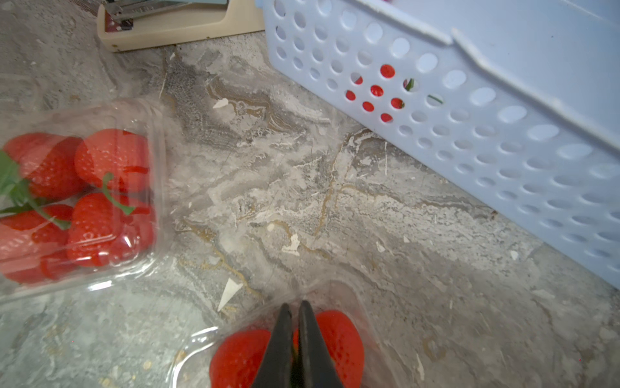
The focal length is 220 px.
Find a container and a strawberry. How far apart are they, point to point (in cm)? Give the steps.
Container: pixel (102, 248), depth: about 10.9 cm
Strawberry: pixel (113, 151), depth: about 12.2 cm
Difference across the image: about 4.8 cm
Depth difference = 12.2 - 10.9 = 1.3 cm
Distance = sqrt(difference across the image^2 + depth difference^2) = sqrt(4.8^2 + 1.3^2) = 5.0 cm
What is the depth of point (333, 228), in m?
0.155
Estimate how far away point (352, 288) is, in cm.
14.4
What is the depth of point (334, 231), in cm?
15.4
